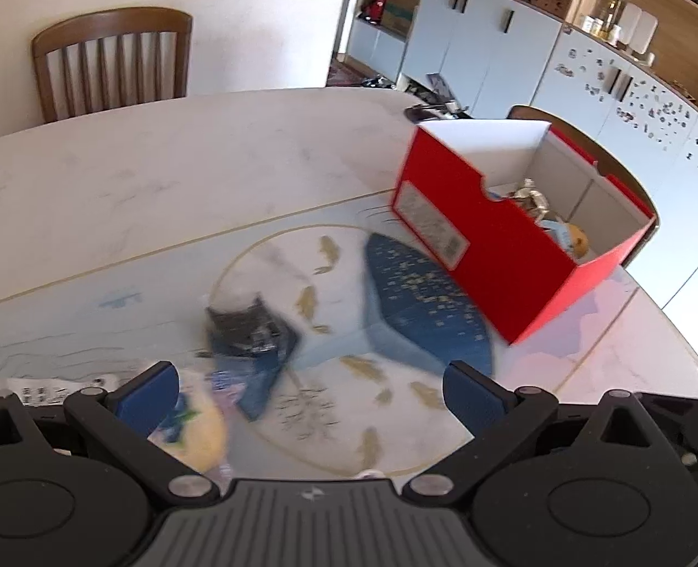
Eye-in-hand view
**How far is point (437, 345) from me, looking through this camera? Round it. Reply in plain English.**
Estimated at 34 cm.

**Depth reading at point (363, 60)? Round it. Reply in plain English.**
Depth: 278 cm.

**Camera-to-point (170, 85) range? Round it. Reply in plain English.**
100 cm, roughly.

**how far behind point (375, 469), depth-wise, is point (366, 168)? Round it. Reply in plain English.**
Close to 24 cm.

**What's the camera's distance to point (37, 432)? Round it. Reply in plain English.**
That's 6 cm.

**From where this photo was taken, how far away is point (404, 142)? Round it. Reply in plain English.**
Around 58 cm.

